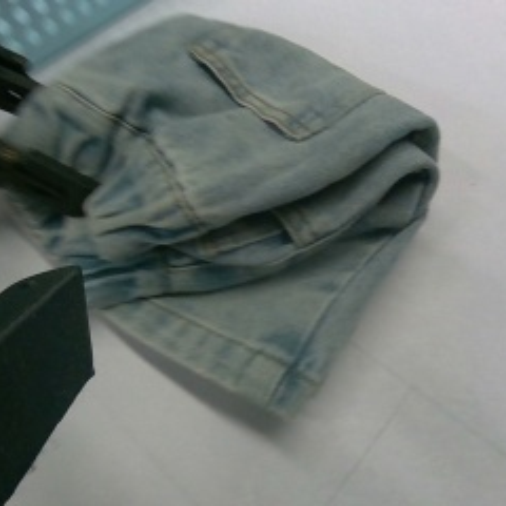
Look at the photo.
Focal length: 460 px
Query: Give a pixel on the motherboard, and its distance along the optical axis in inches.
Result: I can't find the motherboard in this picture.
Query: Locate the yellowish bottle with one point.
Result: I can't tell, because I don't see any yellowish bottle.
Query: I'd like to know the width of the jeans @ 247,190. Tell me briefly.
Result: The jeans @ 247,190: about 7.0 inches.
